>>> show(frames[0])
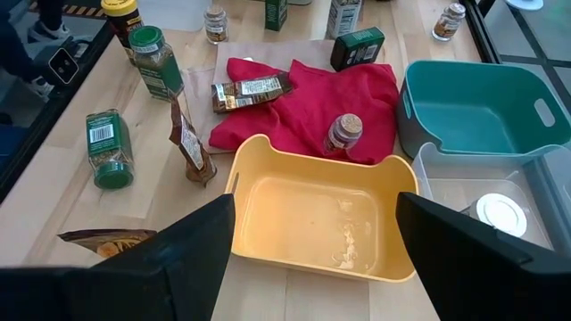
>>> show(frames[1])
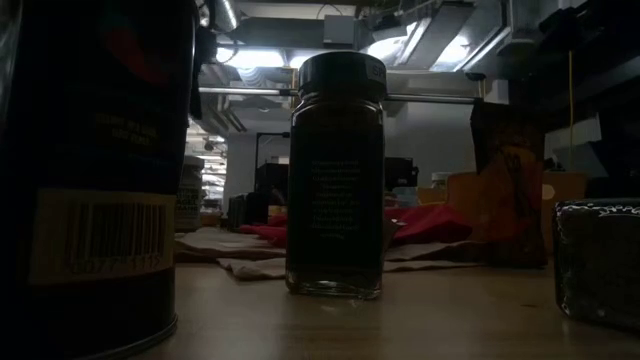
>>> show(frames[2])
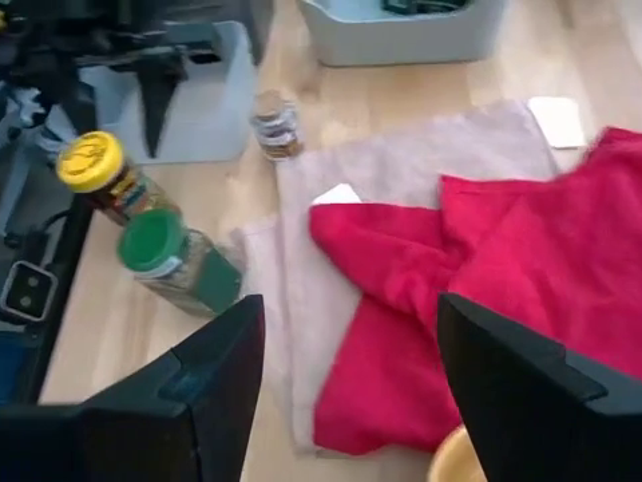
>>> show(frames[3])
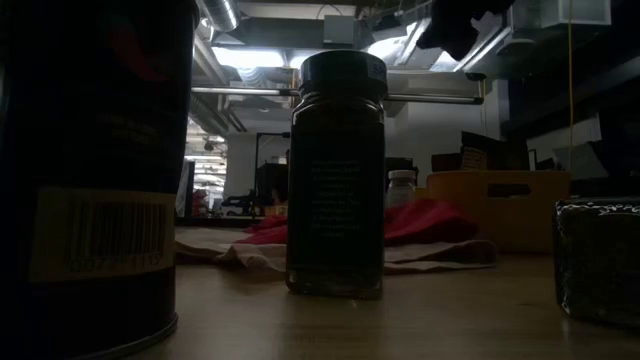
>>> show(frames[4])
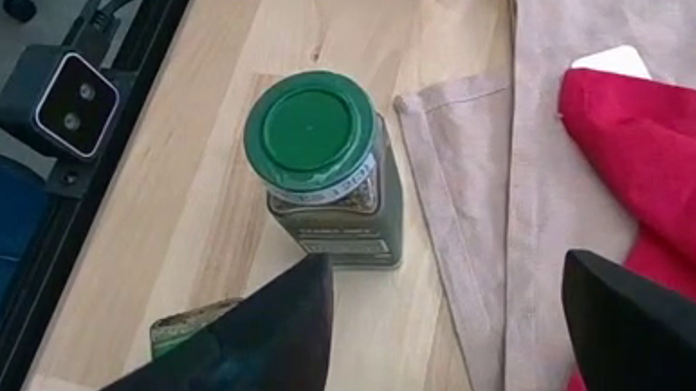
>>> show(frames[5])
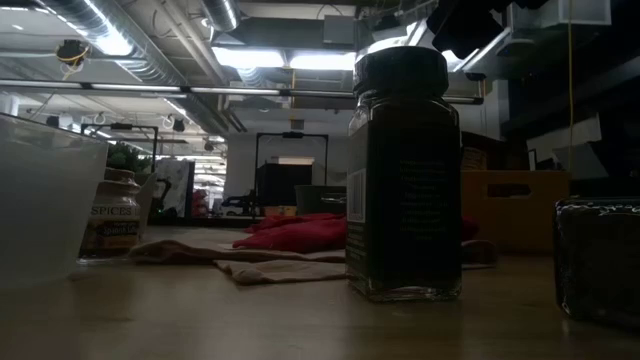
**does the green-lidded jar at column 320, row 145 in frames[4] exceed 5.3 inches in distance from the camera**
Yes

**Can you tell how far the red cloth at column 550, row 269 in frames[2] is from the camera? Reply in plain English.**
Maybe 12.0 inches.

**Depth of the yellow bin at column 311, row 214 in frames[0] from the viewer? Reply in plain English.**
The depth is 15.0 inches.

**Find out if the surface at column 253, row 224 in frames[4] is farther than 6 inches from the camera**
Yes

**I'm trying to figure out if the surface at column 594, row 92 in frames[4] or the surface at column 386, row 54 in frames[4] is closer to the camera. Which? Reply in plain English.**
The surface at column 594, row 92 in frames[4] is closer.

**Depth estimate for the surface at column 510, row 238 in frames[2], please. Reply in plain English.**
12.6 inches.

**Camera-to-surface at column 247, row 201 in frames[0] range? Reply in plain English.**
Maybe 15.0 inches.

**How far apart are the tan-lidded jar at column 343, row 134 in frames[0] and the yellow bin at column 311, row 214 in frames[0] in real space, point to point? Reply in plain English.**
roughly 4.5 inches

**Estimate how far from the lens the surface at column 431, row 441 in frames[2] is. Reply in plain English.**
Around 9.7 inches.

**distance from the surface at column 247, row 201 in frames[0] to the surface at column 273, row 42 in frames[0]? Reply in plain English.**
~13.3 inches

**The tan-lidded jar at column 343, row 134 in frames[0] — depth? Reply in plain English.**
It's 15.2 inches away.

